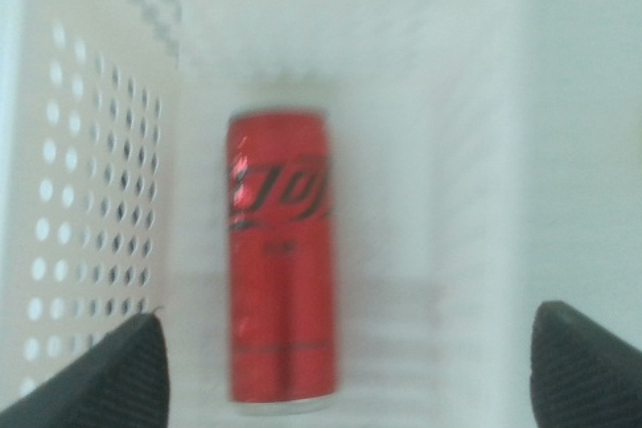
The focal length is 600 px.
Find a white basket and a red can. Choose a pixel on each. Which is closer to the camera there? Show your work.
White basket: pixel (79, 225), depth: about 23.5 cm
Red can: pixel (282, 258), depth: about 26.5 cm
Comparison: 23.5 < 26.5
Closer: white basket
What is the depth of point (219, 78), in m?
0.32
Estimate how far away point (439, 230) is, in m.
0.31
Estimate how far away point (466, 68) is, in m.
0.28
